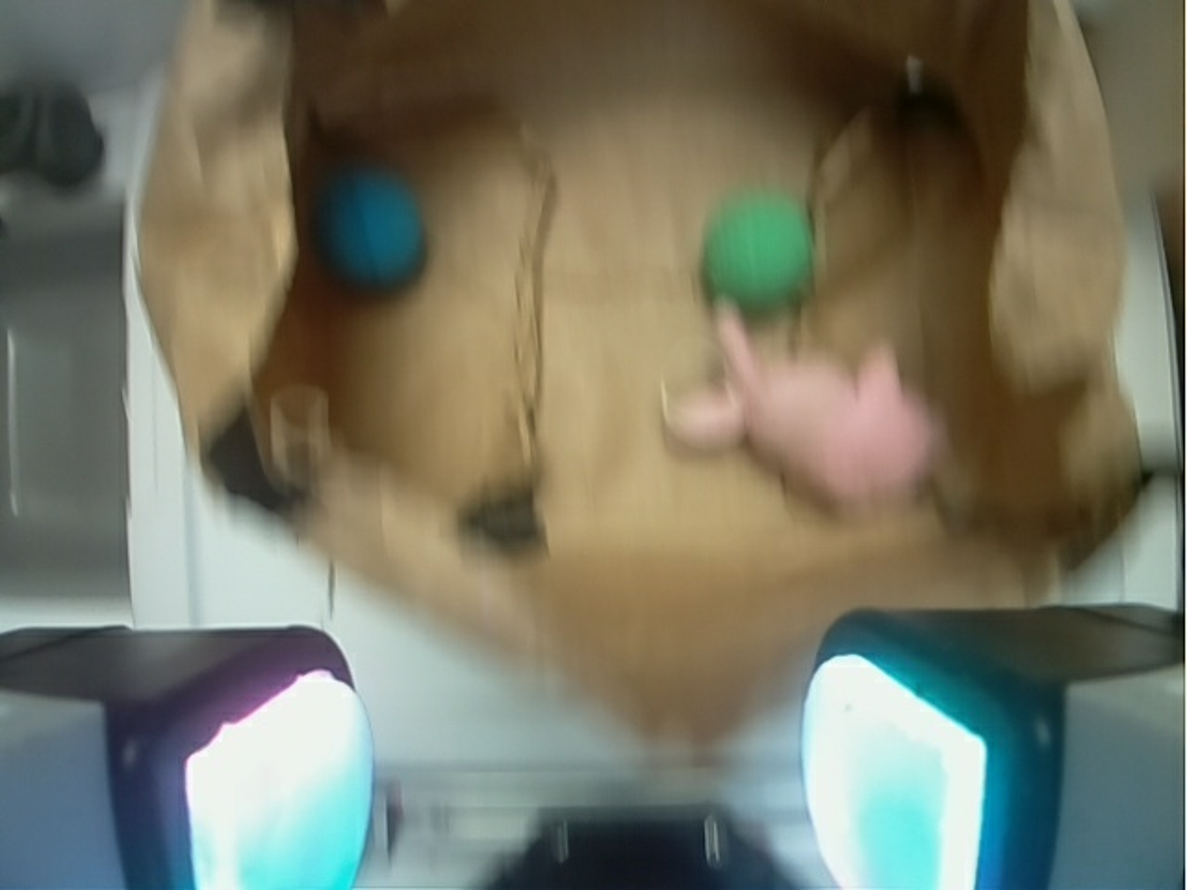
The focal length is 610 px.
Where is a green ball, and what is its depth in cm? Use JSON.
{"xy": [761, 232], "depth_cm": 21.8}
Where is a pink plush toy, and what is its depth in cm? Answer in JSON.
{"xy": [855, 440], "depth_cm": 21.7}
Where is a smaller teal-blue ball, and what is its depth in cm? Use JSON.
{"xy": [368, 223], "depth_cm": 21.8}
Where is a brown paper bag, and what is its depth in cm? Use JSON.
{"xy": [566, 138], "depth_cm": 24.2}
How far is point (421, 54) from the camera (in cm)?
21.7
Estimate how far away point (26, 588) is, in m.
0.278
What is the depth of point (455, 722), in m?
0.245
